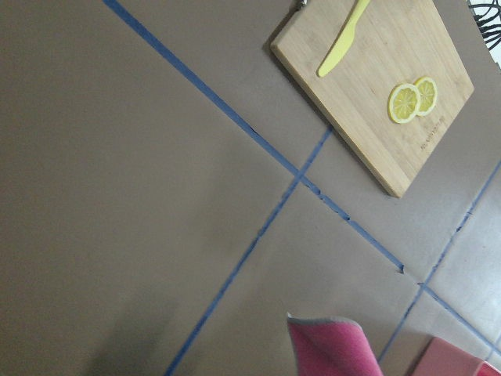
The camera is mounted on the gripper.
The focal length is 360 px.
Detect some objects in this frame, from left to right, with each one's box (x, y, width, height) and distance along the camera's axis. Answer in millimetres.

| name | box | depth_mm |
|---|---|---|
| wooden cutting board | [272, 0, 202, 197] | 517 |
| yellow knife | [317, 0, 53, 78] | 475 |
| lemon slice | [387, 83, 34, 41] | 548 |
| lemon slice | [414, 76, 24, 40] | 566 |

